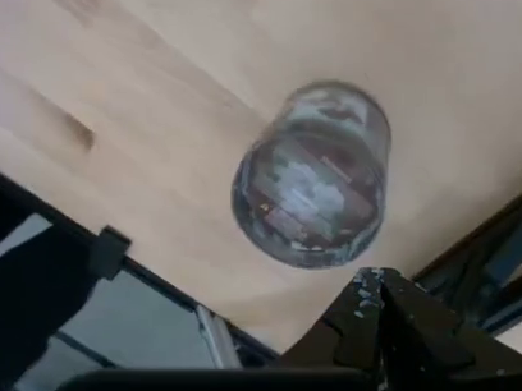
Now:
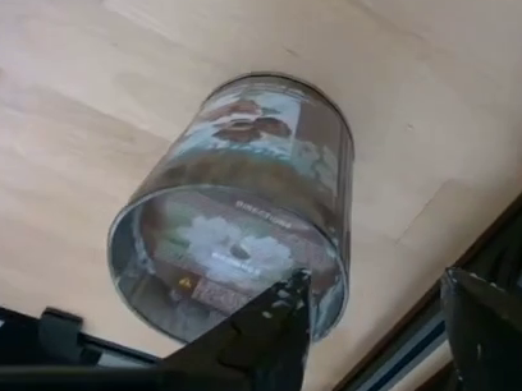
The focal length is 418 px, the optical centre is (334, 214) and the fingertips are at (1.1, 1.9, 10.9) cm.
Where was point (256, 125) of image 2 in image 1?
[342, 113]
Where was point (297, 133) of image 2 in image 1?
[366, 125]
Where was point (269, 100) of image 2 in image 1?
[348, 100]
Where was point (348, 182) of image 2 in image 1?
[387, 166]
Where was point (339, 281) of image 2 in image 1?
[369, 229]
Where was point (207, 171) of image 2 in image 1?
[319, 129]
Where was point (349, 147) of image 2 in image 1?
[390, 145]
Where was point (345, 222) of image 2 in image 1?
[383, 190]
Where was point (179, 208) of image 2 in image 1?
[283, 153]
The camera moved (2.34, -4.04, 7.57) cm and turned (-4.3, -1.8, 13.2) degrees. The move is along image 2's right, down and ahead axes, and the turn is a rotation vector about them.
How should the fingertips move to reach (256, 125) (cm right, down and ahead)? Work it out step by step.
In image 1: (342, 113)
Lens distortion: small
With the camera's turn undone = (342, 113) rotated by (4.3, 1.8, -13.2) degrees = (328, 79)
Disparity in x = 328 - 256 = 72 px
Pixels from centre = 328 - 334 = -6 px
Depth = (focal length × move right - pixels from centre × move ahead) / disparity = (418 × 2.34 - (-6) × 7.57) / 72 = (978.12 - (-45.42)) / 72 = 1023.54 / 72 = 14.2 cm
Right of the camera = (x - centre x) × depth / focal length = (256 - 334) × 14.2 / 418 = -2.6 cm
Down from the camera = (y - centre y) × depth / focal length = (125 - 214) × 14.2 / 418 = -3.0 cm
Offset = (right, down, depth) - fingertips = (-2.6, -3.0, 14.2) - (1.1, 1.9, 10.9) = (-3.7, -4.9, 3.3) cm
Is that point where the fingertips would close? no
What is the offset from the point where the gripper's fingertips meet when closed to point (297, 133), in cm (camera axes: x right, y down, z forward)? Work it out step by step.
In image 1: (366, 125)
Lens distortion: small
With the camera's turn undone = (366, 125) rotated by (4.3, 1.8, -13.2) degrees = (355, 85)
Disparity in x = 355 - 297 = 58 px
Pixels from centre = 355 - 334 = 21 px
Depth = (focal length × move right - pixels from centre × move ahead) / disparity = (418 × 2.34 - 21 × 7.57) / 58 = (978.12 - 158.97) / 58 = 819.15 / 58 = 14.1 cm
Right of the camera = (x - centre x) × depth / focal length = (297 - 334) × 14.1 / 418 = -1.2 cm
Down from the camera = (y - centre y) × depth / focal length = (133 - 214) × 14.1 / 418 = -2.7 cm
Offset = (right, down, depth) - fingertips = (-1.2, -2.7, 14.1) - (1.1, 1.9, 10.9) = (-2.3, -4.6, 3.2) cm
Is that point where the fingertips would close? no
